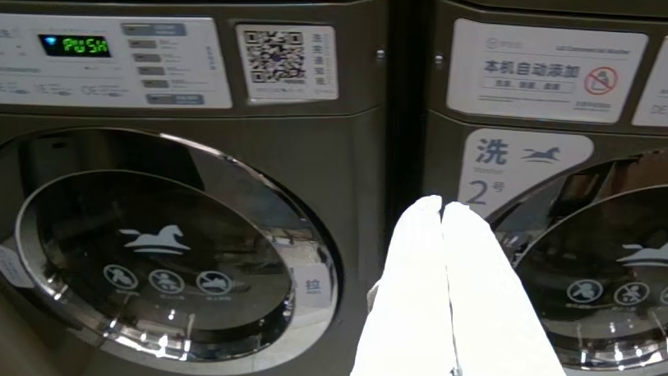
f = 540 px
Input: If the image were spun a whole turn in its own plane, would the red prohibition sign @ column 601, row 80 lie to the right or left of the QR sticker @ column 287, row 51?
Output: Right.
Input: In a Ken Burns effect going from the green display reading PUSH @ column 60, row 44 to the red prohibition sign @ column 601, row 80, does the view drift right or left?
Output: Right.
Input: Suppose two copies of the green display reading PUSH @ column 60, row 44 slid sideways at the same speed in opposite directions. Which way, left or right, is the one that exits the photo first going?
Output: Left.
